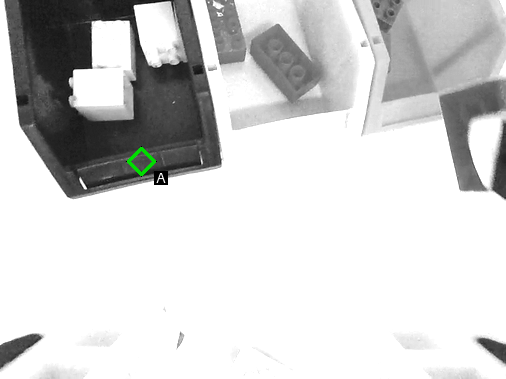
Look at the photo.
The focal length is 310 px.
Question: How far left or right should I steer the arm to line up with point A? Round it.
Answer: Looks like 9 cm to the left.

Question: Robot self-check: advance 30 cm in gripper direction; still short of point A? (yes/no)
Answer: No

